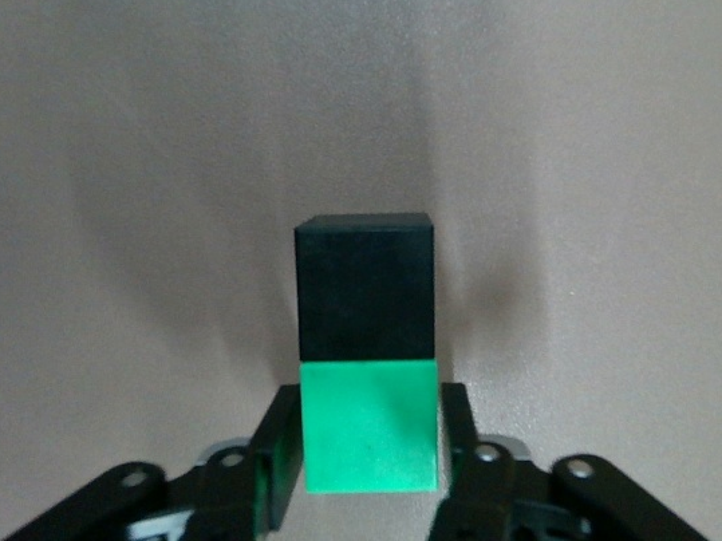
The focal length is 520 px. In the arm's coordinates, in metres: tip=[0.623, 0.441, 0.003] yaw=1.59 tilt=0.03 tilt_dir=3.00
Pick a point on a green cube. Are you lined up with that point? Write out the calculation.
Green cube: pixel (371, 422)
Spot straight below the gripper: (372, 410)
Gap right in the image: about 0.001 m
Gap up in the image: about 0.012 m (measured parallel to the ground, though from here the point appears below the landing spot)
Image right, in the arm's axes = (cos(yaw), sin(yaw)) = (cos(1.59), sin(1.59)) = (-0.019, 1.000)
Image up, in the arm's axes = (-sin(yaw), cos(yaw)) = (-1.000, -0.019)
Move = gap right * image right + gap up * image up = 0.001 * (-0.019, 1.000) + 0.012 * (-1.000, -0.019) = (-0.012, 0.001) m
New position = tip + move = (0.623, 0.441) + (-0.012, 0.001) = (0.611, 0.442) m
Distance to move = sqrt((-0.012)^2 + 0.001^2) = 0.012 m
Lined up (within 0.02 m)? 0.012 < 0.02, so yes
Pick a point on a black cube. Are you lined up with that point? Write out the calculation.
Black cube: pixel (366, 285)
Spot straight below the gripper: (372, 410)
Gap right in the image: about 0.001 m
Gap up in the image: about 0.047 m
Image right, in the arm's axes = (cos(yaw), sin(yaw)) = (cos(1.59), sin(1.59)) = (-0.019, 1.000)
Image up, in the arm's axes = (-sin(yaw), cos(yaw)) = (-1.000, -0.019)
Move = gap right * image right + gap up * image up = 0.001 * (-0.019, 1.000) + 0.047 * (-1.000, -0.019) = (-0.047, 0.000) m
New position = tip + move = (0.623, 0.441) + (-0.047, 0.000) = (0.576, 0.441) m
Distance to move = sqrt((-0.047)^2 + 0.000^2) = 0.047 m
Lined up (within 0.02 m)? 0.047 >= 0.02, so no
